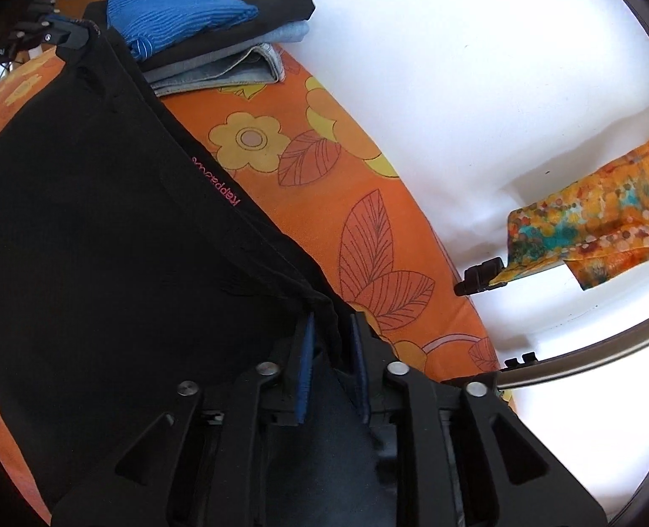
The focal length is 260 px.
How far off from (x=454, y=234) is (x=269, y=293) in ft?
0.574

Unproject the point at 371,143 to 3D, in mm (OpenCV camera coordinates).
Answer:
(46, -118, 235)

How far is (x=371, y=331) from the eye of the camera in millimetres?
109

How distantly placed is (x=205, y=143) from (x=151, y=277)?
0.108 metres

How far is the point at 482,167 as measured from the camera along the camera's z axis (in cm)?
16.7

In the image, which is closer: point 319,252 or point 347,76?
point 319,252

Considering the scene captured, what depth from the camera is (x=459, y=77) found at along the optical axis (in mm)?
141

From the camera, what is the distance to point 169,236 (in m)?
0.116

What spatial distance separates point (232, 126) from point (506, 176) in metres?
0.217

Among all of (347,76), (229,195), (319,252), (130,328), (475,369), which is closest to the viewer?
(130,328)

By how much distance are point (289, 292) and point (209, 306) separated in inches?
1.60

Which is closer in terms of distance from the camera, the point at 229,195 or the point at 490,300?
the point at 229,195

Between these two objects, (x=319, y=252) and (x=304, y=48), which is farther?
(x=304, y=48)

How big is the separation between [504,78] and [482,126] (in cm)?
4.5

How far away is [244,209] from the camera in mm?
147

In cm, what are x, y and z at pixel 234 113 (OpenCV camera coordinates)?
(-7.5, -12.4, 18.1)

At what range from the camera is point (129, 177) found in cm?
11.0

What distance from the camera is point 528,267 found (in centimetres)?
13.6

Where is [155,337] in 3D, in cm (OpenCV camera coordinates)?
(-7.9, 3.5, 10.0)

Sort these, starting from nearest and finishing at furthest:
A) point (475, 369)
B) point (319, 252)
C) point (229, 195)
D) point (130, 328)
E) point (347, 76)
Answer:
point (130, 328) < point (229, 195) < point (319, 252) < point (475, 369) < point (347, 76)

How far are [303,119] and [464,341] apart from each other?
248 mm

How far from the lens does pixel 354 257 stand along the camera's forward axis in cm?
18.0

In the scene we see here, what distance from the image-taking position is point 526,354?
17.9cm
